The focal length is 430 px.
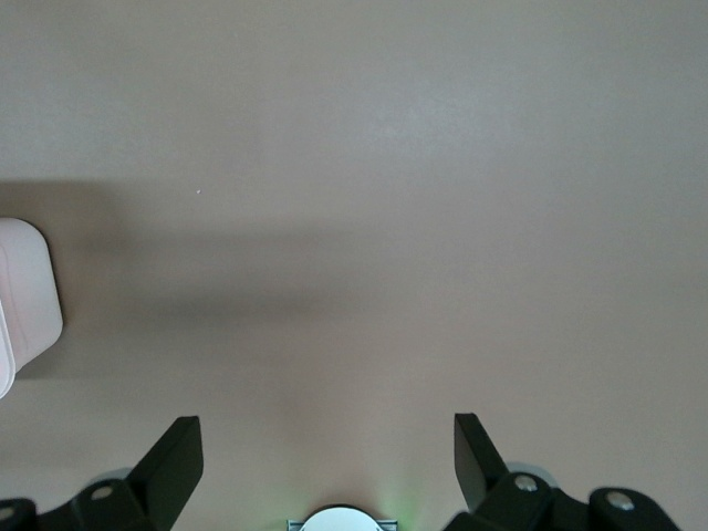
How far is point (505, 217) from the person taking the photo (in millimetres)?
599

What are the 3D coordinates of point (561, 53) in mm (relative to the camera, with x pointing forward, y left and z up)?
(549, -265, 277)

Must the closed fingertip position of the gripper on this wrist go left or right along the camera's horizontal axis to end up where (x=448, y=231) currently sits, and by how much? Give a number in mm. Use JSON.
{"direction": "right", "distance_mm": 140}

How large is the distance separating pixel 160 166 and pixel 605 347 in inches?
27.53

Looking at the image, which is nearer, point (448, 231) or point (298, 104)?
point (298, 104)

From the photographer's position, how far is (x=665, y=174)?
1.915 feet

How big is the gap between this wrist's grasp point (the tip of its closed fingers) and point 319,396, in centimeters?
52.3

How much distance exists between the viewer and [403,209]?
59.7cm

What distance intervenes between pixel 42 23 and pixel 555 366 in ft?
2.79

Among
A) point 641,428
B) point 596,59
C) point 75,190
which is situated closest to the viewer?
point 596,59

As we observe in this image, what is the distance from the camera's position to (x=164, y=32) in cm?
54.6

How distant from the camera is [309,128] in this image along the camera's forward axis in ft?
1.88

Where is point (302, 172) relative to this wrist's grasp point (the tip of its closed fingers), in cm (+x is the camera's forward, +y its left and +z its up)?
(42.2, 6.3, 19.0)

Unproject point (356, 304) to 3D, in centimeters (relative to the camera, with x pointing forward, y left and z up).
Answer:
(63.0, 0.0, -5.5)

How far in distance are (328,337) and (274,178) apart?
0.24 metres

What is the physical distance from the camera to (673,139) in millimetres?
573

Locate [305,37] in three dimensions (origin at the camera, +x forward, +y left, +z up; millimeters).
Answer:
(546, 65, 296)

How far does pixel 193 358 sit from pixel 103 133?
343 mm

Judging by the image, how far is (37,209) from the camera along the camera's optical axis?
0.60 m

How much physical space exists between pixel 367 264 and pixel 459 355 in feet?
0.65

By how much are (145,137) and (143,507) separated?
57.0cm

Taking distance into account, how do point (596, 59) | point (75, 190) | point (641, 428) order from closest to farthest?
point (596, 59) → point (75, 190) → point (641, 428)

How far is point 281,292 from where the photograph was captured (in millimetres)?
626

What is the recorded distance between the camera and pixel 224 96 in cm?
56.4

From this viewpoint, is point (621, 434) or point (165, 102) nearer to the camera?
point (165, 102)

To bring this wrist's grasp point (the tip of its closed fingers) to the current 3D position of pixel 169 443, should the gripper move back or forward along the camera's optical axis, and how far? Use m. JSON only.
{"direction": "back", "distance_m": 0.036}
